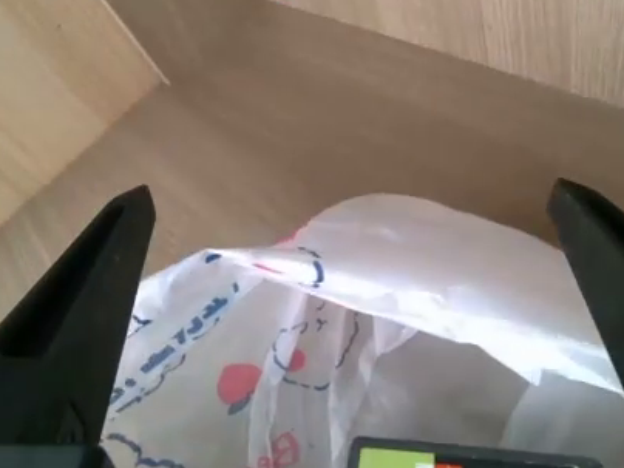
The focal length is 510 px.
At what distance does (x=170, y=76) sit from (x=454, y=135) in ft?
1.015

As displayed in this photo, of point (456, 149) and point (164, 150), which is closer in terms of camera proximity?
point (456, 149)

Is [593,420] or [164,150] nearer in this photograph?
[593,420]

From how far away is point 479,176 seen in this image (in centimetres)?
32.5

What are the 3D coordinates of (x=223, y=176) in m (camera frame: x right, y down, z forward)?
(-0.072, -0.047, 0.410)

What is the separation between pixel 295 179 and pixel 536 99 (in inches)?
6.95

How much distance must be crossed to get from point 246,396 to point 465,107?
246 mm

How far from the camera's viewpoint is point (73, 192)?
477 millimetres

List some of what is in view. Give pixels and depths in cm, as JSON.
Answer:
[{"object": "bottle", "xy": [473, 464], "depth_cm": 19.7}, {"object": "shopping bag", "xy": [278, 334], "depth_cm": 27.6}]

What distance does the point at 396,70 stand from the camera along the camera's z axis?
0.410 m

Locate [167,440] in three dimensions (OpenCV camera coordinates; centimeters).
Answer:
(-7.7, 11.1, 27.1)

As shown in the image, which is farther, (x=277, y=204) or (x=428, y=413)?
(x=277, y=204)

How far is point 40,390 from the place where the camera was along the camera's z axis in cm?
7.1

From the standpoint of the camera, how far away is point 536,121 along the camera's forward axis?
33.2cm

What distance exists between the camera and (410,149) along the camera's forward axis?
358 mm

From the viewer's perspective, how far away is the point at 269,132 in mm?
422

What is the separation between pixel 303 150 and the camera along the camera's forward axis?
395 millimetres

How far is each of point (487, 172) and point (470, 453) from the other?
185 millimetres
